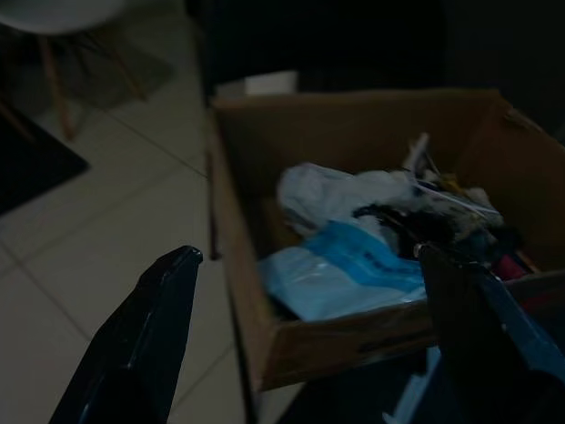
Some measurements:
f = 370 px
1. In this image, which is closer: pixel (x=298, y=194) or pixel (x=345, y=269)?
pixel (x=345, y=269)
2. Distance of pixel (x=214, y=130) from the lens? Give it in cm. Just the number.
43.4
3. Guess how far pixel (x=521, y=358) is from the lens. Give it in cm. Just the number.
6.5
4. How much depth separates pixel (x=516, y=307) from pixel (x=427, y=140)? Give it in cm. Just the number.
53.6
